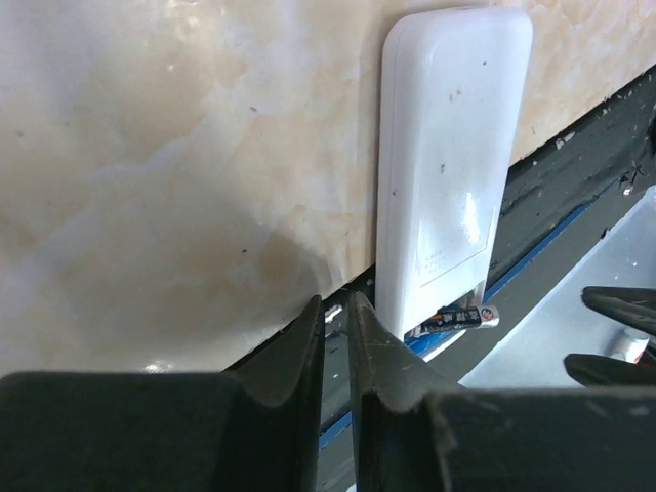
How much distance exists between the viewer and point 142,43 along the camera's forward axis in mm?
83

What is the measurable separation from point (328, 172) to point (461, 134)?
0.041m

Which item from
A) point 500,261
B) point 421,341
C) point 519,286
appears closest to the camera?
point 421,341

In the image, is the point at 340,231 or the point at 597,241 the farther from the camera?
the point at 597,241

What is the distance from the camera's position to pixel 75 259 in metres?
0.092

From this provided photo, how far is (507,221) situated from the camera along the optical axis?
216mm

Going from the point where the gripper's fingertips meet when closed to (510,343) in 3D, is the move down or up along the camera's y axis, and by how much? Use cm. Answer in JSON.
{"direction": "down", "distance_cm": 4.6}

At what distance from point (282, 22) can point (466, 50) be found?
0.050m

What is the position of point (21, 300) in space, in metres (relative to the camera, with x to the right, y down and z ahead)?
(-0.061, 0.011, 0.089)

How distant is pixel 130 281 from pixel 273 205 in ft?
0.131

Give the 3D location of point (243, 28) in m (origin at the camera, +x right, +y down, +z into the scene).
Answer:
(-0.018, -0.046, 0.093)

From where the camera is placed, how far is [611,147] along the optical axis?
0.868 ft

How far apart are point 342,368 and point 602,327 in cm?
42.2

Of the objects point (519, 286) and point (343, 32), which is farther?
point (519, 286)

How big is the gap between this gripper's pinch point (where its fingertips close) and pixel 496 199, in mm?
69

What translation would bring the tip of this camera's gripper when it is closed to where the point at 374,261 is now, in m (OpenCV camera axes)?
(0.014, -0.014, 0.012)

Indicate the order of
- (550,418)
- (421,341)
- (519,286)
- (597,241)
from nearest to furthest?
(550,418) < (421,341) < (519,286) < (597,241)

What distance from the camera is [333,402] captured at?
181mm

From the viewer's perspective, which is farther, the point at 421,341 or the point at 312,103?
the point at 421,341

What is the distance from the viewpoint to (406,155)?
0.122 meters

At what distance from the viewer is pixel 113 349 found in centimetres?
10.7

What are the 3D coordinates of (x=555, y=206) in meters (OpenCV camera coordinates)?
(0.128, -0.022, 0.246)

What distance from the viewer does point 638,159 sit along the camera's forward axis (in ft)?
0.978

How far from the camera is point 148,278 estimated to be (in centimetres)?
10.5

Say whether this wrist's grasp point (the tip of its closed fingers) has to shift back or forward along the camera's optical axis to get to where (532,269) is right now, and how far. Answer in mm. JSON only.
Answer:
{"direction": "forward", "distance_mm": 104}
